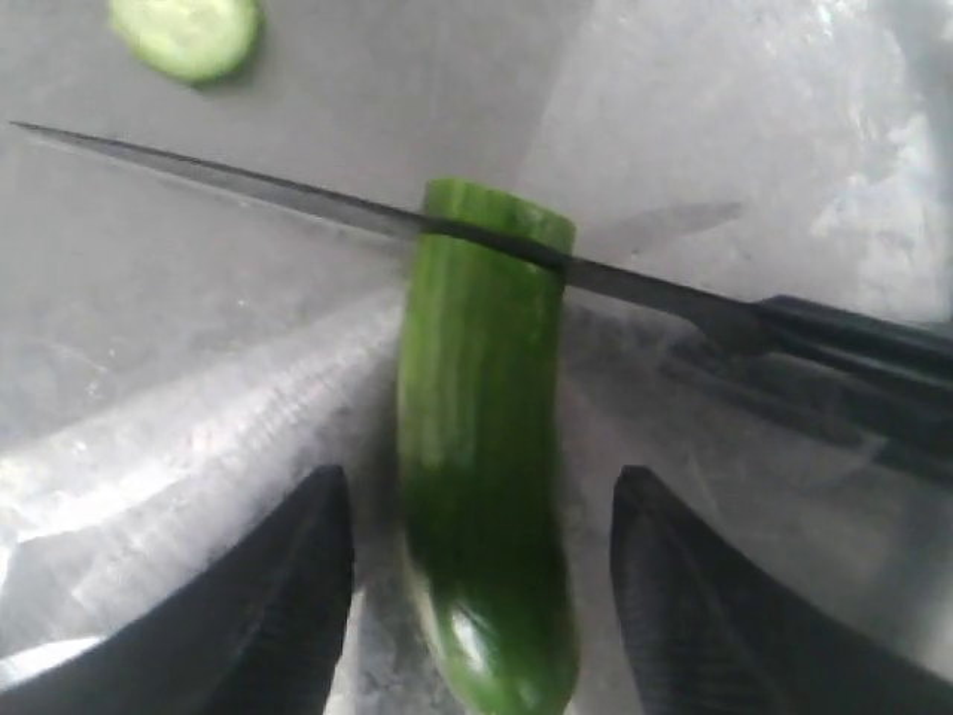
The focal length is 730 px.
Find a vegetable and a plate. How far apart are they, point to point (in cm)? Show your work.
Vegetable: pixel (484, 493), depth ≈ 10.7 cm
Plate: pixel (179, 373), depth ≈ 11.9 cm
Gap across the image ≈ 5.2 cm
Depth gap = 11.9 − 10.7 = 1.2 cm
Total distance = √(gap across the image² + depth gap²) = √(5.2² + 1.2²) = 5.3 cm
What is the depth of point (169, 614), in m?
0.076
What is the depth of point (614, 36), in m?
0.141
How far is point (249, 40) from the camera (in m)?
0.120
